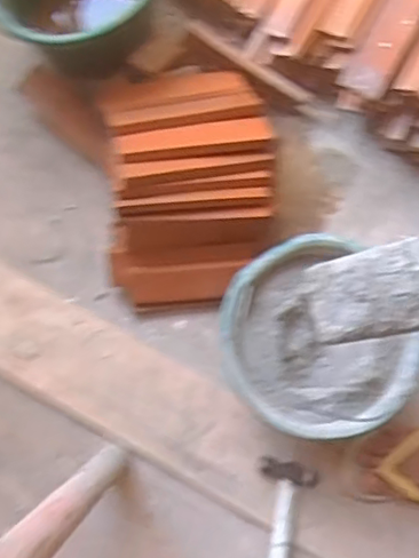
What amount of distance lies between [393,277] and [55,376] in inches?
23.13

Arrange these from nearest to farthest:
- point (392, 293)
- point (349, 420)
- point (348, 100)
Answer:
point (392, 293)
point (349, 420)
point (348, 100)

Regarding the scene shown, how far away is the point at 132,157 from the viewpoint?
96.8 cm

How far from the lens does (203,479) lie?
3.504ft

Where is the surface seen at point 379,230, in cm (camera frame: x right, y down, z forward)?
(28.3, -8.2, 113.1)

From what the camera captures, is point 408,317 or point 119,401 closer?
point 408,317

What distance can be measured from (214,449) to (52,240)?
42.6cm

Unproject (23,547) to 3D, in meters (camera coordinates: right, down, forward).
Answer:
(-0.150, 0.215, 0.557)

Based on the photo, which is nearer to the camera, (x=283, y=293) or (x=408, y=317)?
(x=408, y=317)

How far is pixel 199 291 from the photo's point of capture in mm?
1083

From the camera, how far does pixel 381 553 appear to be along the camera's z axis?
3.482 feet

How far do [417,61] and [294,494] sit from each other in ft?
2.21

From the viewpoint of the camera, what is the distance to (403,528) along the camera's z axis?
106.6cm

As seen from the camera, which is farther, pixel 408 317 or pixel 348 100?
pixel 348 100

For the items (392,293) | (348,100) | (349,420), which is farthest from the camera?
(348,100)

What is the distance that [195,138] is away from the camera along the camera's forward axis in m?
0.99

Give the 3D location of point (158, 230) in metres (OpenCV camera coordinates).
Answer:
(-0.081, -0.078, 1.065)

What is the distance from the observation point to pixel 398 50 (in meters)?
0.99

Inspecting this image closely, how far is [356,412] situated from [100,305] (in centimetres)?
42.8

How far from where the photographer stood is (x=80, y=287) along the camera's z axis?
110.3 centimetres

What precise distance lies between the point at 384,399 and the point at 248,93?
0.50 meters

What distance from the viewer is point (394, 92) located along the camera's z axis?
3.274 feet

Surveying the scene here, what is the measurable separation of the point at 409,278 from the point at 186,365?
1.626 ft
